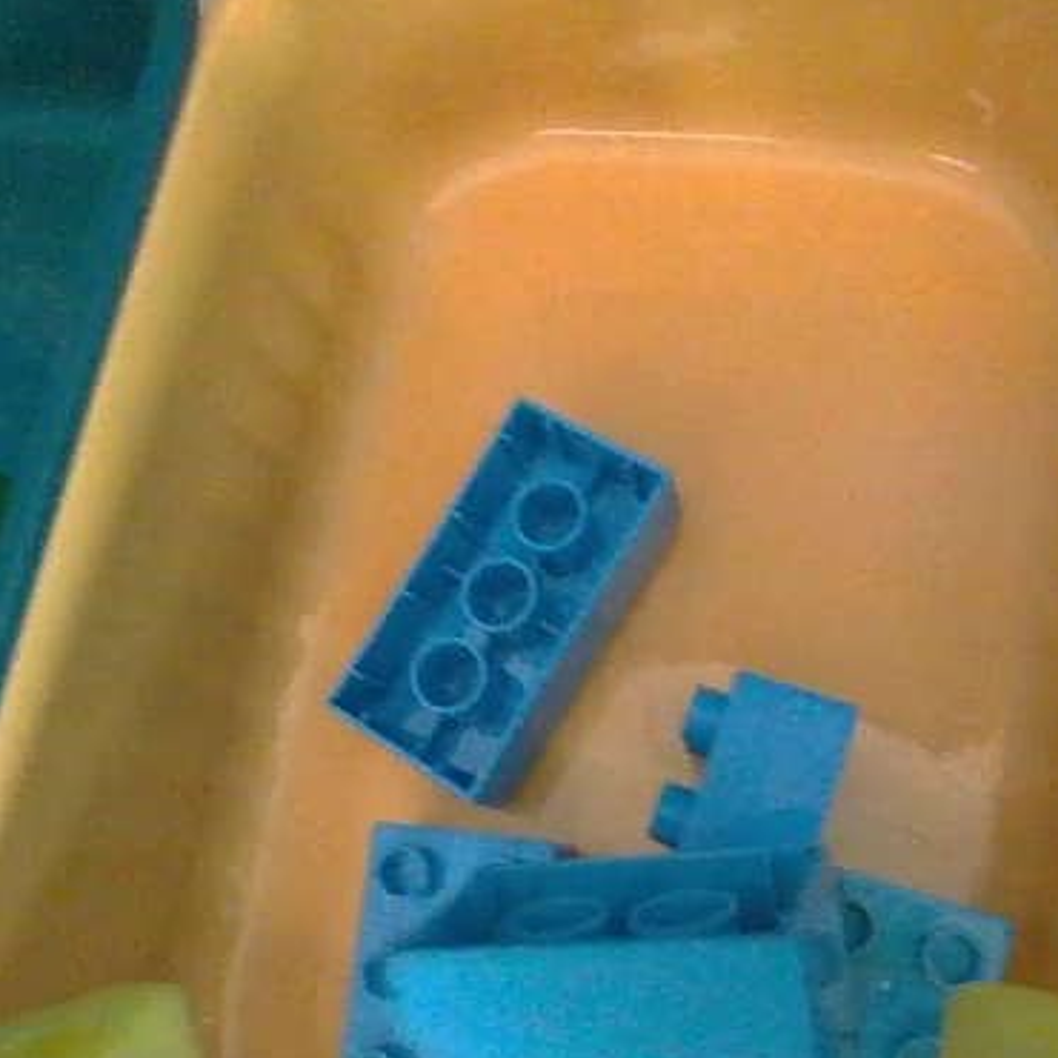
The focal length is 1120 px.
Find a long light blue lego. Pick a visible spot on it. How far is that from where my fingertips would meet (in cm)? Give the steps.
Where the fingertips would meet: pixel (567, 1042), depth ~ 9.3 cm
Long light blue lego: pixel (556, 530), depth ~ 19.3 cm
Ahead = object depth - fingertip depth = 19.3 - 9.3 = 10.0 cm
Right of the fingertips ~ 0.0 cm
Down from the fingertips ~ -5.1 cm
Distance = sqrt(ahead**2 + right**2 + down**2) = sqrt(10.0**2 + 0.0**2 + (-5.1)**2) = 11.2 cm
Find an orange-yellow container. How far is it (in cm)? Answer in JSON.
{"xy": [905, 230], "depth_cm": 21.6}
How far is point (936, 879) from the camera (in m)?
0.189
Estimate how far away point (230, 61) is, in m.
0.182
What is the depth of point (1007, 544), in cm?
20.1
